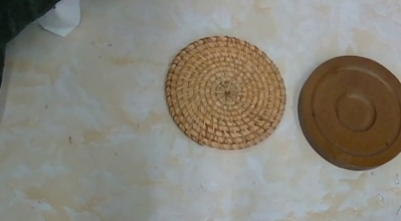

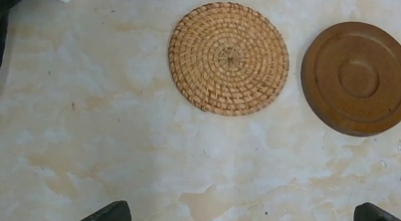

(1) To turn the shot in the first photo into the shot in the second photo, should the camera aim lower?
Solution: Yes
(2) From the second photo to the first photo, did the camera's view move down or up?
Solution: Up
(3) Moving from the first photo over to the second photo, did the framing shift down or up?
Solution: Down
